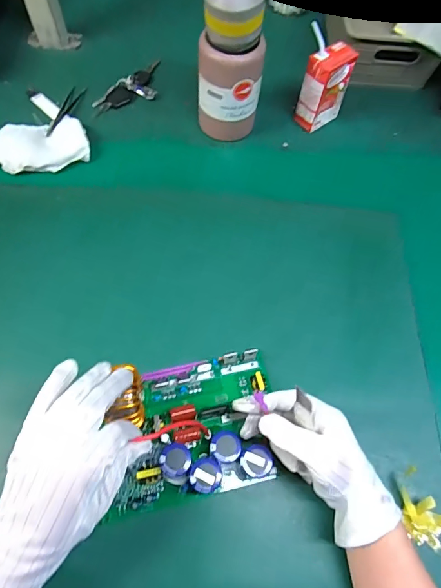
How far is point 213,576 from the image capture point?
14.71 inches

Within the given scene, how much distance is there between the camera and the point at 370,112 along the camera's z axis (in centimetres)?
66.5

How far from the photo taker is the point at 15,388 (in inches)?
17.57

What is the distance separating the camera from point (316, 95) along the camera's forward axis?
573 mm

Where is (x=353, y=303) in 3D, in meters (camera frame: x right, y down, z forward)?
(0.171, 0.013, 0.507)

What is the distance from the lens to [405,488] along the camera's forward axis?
409mm

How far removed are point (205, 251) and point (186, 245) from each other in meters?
0.027

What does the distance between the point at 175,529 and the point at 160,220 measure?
0.377 metres

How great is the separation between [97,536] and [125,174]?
45.9 cm

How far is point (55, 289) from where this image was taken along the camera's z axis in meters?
0.508

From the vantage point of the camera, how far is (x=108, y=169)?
58.6 centimetres

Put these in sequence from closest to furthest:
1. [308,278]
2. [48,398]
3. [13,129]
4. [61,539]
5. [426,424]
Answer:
[61,539], [48,398], [426,424], [308,278], [13,129]

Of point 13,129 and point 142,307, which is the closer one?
point 142,307

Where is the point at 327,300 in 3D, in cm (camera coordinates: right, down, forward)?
(13.7, 0.8, 50.5)

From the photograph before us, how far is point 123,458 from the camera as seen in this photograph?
0.336 meters

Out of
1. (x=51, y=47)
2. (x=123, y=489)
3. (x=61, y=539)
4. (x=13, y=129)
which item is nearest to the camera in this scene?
(x=61, y=539)

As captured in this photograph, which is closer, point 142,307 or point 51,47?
point 142,307

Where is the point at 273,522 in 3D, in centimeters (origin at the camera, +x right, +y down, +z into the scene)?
(5.3, 23.0, 39.8)

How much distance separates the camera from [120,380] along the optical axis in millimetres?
358

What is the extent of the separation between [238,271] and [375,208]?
0.745 ft

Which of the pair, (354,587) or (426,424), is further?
(426,424)

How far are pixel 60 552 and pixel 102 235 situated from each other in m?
0.370

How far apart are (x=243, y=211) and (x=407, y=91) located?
38.1 cm
